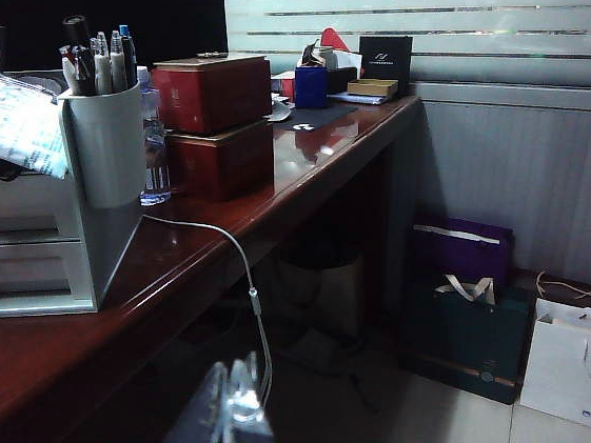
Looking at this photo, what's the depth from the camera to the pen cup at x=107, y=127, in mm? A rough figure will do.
381mm.

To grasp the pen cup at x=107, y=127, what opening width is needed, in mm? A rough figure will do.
55mm.

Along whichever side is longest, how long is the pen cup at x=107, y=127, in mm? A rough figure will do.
92mm.

